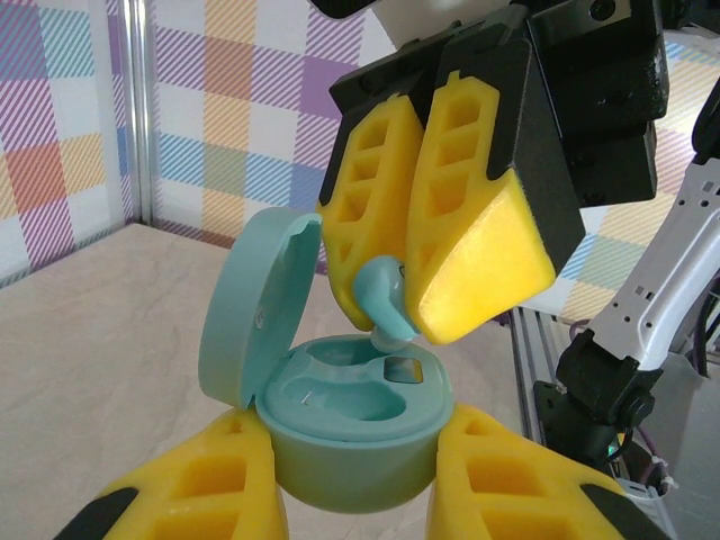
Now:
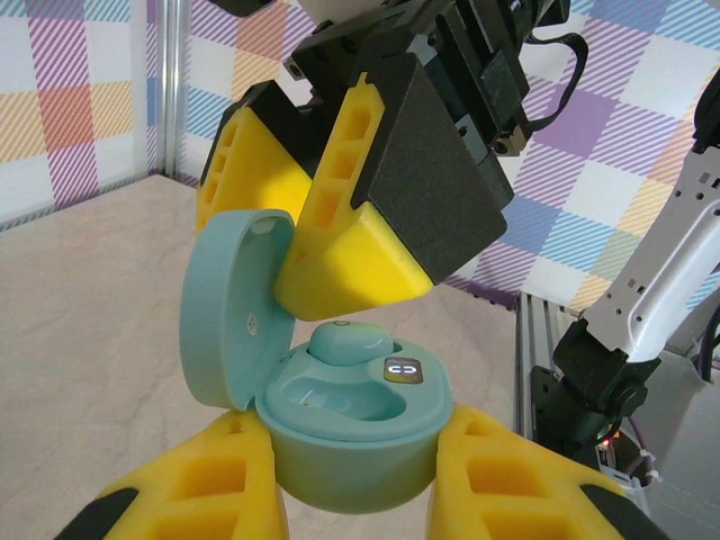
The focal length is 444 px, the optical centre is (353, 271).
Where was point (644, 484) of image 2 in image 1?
[661, 493]
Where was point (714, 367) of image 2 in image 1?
[710, 361]
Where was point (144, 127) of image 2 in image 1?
[117, 177]
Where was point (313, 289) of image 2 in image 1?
moved
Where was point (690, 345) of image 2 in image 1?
[683, 342]
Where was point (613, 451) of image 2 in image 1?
[624, 461]
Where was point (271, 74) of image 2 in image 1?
[241, 114]
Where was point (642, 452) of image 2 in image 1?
[654, 459]
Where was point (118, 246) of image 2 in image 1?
[101, 303]
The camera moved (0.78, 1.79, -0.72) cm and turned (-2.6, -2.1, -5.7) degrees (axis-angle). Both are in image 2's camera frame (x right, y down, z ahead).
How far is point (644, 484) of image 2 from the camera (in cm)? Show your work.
Match in image 1: (661, 493)
Lens distortion: small
With the camera's turn undone = (661, 493) rotated by (2.6, 2.1, 5.7) degrees = (655, 504)
Shift in y = 504 - 484 = 20 px
Pixels from centre = 504 - 271 = 233 px
Depth = (focal length · move down - pixels from centre · move ahead) / shift = (444 · 1.79 - 233 · (-0.72)) / 20 = (794.76 - (-167.76)) / 20 = 962.52 / 20 = 48.1 cm
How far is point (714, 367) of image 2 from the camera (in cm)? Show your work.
Match in image 1: (710, 361)
Lens distortion: small
With the camera's turn undone = (710, 361) rotated by (2.6, 2.1, 5.7) degrees = (724, 379)
Shift in y = 379 - 367 = 12 px
Pixels from centre = 379 - 271 = 108 px
Depth = (focal length · move down - pixels from centre · move ahead) / shift = (444 · 1.79 - 108 · (-0.72)) / 12 = (794.76 - (-77.76)) / 12 = 872.52 / 12 = 72.7 cm
